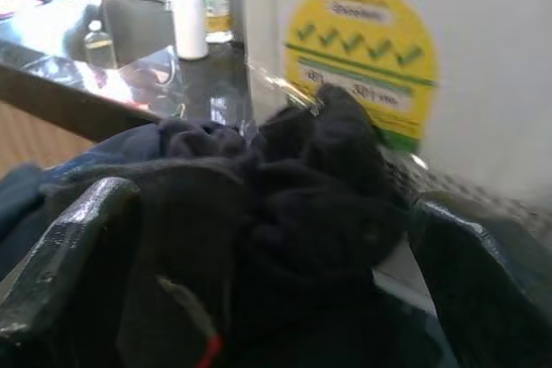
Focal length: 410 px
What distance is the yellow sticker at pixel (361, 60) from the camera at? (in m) Approximately 0.201 meters.
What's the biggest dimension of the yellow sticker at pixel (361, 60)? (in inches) Approximately 3.3 inches.
